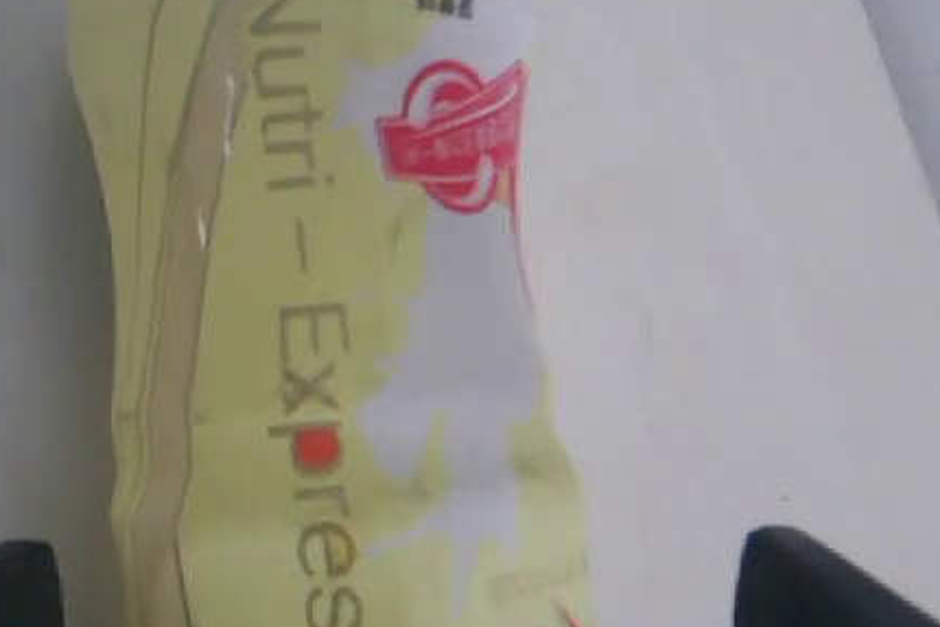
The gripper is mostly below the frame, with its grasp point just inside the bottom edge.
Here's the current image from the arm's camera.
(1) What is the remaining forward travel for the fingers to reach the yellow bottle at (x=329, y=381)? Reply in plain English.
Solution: The approach-axis offset between the TCP and the yellow bottle at (x=329, y=381) is 1.1cm.
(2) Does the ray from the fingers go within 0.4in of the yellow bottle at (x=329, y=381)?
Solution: no
